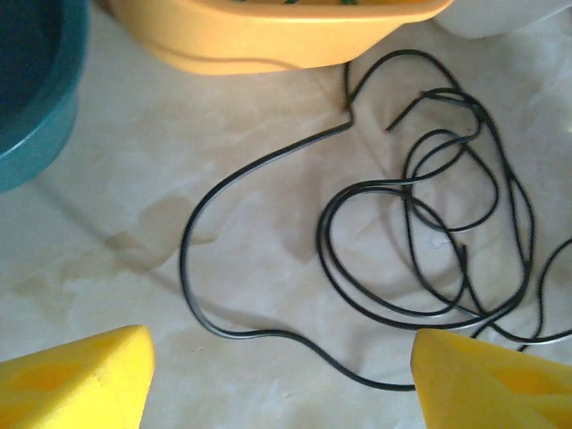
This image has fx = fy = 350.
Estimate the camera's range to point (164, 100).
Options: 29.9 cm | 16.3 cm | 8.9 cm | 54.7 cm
16.3 cm
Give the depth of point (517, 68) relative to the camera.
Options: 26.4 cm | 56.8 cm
26.4 cm
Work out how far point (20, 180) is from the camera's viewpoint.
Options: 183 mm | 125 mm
125 mm
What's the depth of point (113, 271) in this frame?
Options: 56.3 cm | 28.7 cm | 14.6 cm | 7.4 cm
14.6 cm
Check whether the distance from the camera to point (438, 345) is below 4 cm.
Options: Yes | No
No
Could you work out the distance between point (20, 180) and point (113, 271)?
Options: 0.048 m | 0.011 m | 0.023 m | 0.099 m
0.048 m
